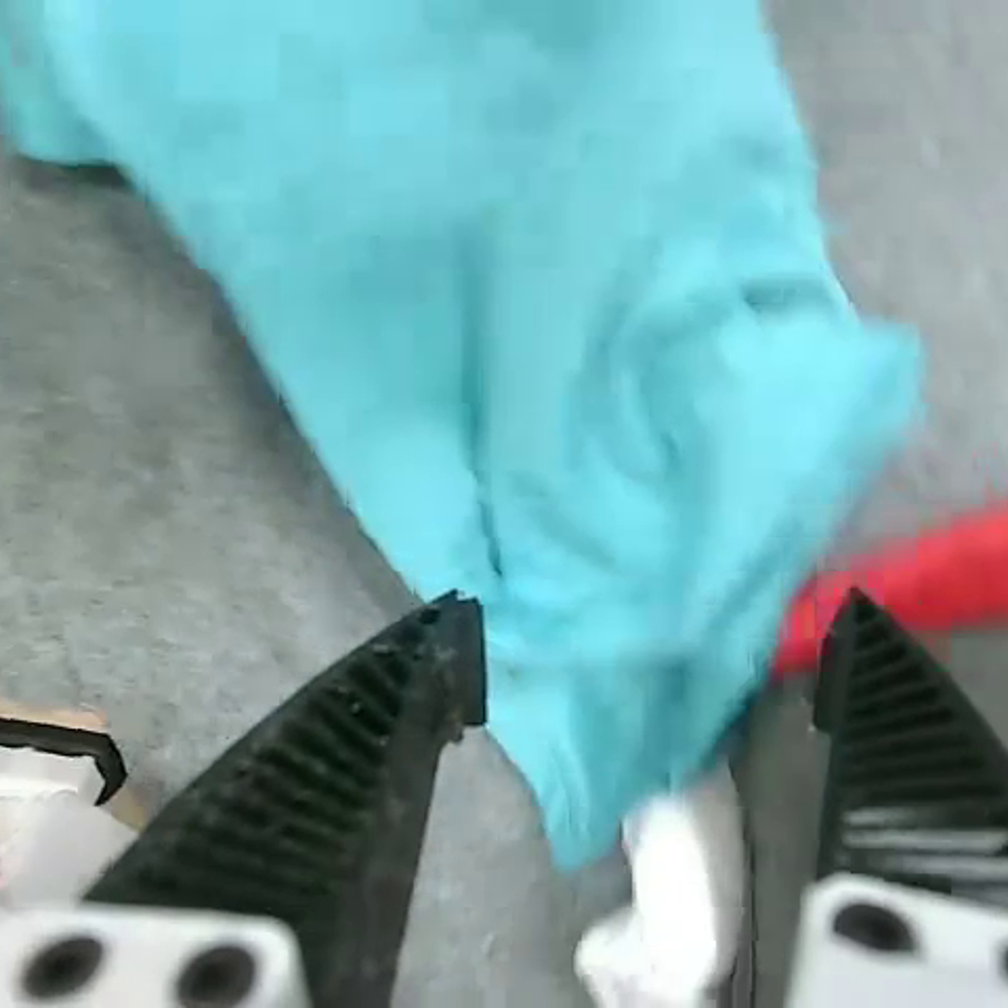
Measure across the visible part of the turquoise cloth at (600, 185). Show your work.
Physical span ~ 15.1 cm
Opposite edges: (294, 419), (772, 55)
Apparent span = sqrt((772 - 294)**2 + (419 - 55)**2) = 601 px
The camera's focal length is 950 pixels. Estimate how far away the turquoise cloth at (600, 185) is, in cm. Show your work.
Distance = focal length * physical span / apparent span = 950 * 15.1 / 601 = 23.9 cm
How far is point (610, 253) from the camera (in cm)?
24.4
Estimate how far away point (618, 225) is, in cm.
24.2
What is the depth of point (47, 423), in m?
0.24
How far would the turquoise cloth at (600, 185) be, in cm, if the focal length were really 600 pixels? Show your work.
Distance = focal length * physical span / apparent span = 600 * 15.1 / 601 = 15.1 cm
